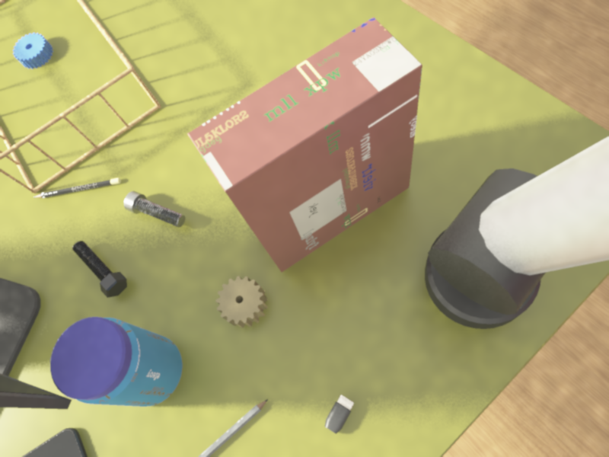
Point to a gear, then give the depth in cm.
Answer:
(33, 50), 68.2 cm

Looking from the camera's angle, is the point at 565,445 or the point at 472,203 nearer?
the point at 472,203

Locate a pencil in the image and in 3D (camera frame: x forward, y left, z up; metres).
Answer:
(79, 188), at (0.598, 0.280, 0.050)

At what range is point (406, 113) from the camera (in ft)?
1.301

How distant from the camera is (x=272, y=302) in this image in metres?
0.513

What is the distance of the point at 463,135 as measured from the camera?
551 millimetres

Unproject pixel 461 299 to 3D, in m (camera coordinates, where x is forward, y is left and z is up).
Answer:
(0.450, -0.147, -0.067)

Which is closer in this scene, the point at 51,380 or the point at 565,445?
the point at 51,380

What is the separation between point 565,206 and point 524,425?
1162 millimetres

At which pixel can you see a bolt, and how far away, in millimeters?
(152, 209), 555 millimeters

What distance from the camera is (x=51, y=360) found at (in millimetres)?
398

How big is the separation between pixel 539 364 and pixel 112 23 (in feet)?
4.070

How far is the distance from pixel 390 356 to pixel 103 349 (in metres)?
0.264

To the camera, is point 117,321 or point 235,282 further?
point 235,282

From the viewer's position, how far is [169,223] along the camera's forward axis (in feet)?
1.819

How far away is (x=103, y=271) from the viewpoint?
53.6 centimetres

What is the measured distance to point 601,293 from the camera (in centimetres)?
129.8

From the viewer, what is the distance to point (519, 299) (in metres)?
0.352

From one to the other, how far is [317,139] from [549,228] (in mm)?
165

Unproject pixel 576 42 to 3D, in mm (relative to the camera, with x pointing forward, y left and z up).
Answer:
(1595, -904, 618)
